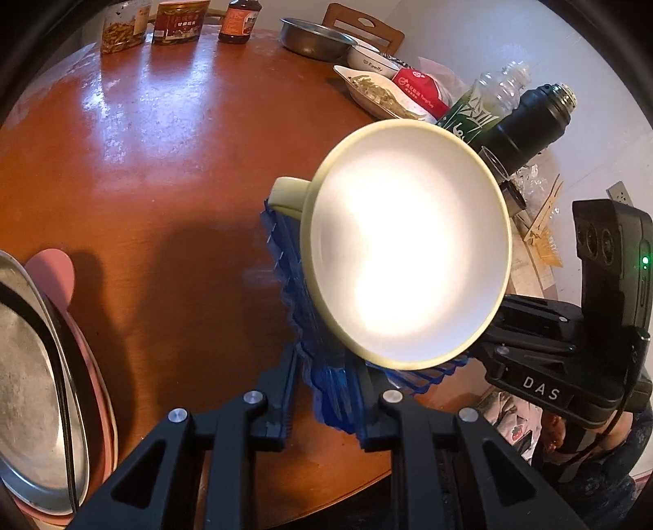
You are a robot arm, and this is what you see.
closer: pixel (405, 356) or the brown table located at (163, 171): pixel (405, 356)
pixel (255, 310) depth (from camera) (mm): 144
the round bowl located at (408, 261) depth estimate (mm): 123
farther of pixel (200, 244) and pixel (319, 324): pixel (200, 244)
